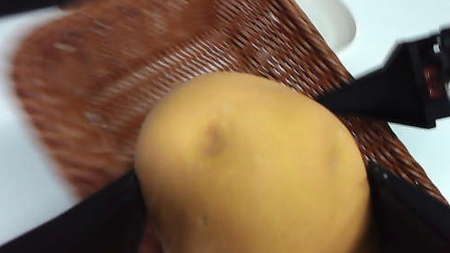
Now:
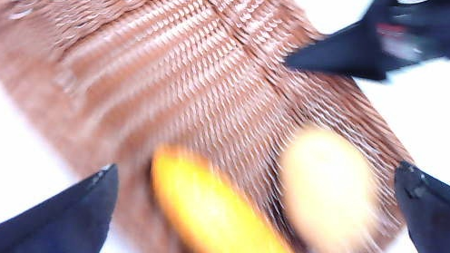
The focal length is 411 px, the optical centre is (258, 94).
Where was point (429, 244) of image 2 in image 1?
on the gripper
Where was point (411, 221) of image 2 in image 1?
on the gripper
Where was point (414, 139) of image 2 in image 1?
hidden
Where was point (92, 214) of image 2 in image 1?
on the gripper
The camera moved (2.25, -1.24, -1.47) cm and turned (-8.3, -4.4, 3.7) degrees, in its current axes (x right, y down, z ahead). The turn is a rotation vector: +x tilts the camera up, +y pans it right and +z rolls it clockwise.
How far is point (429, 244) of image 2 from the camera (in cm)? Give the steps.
In image 1: it moves with the camera, so can't triangulate
Depth: about 8.3 cm
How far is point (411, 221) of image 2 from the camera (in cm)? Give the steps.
In image 1: it moves with the camera, so can't triangulate
Depth: about 9.2 cm
